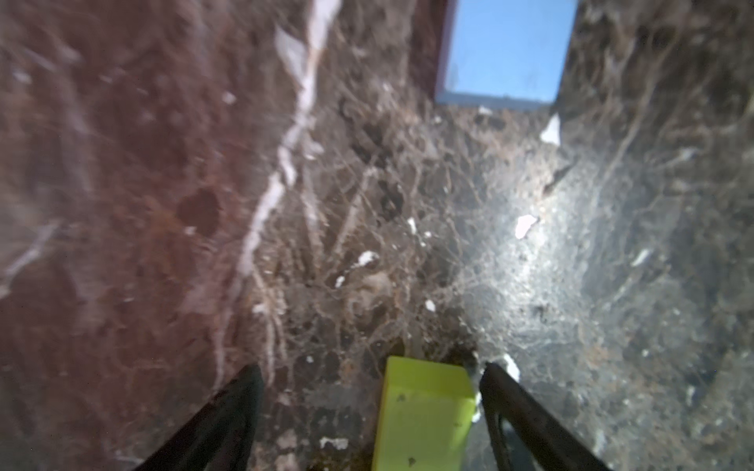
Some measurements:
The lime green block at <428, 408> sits 0.021 m from the gripper's fingertips.
